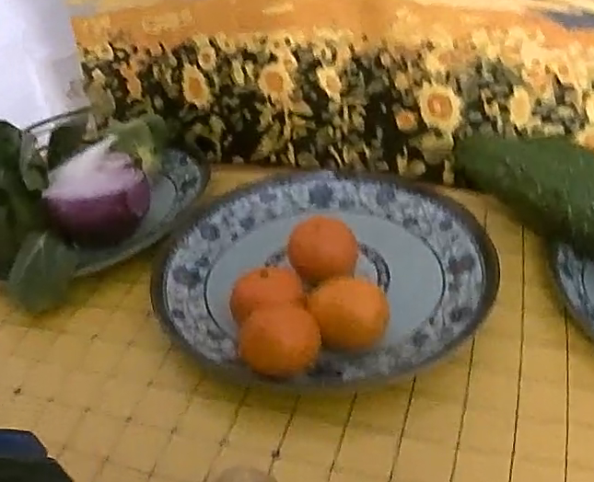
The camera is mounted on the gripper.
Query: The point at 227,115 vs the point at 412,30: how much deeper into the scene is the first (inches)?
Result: Roughly 2.9 inches.
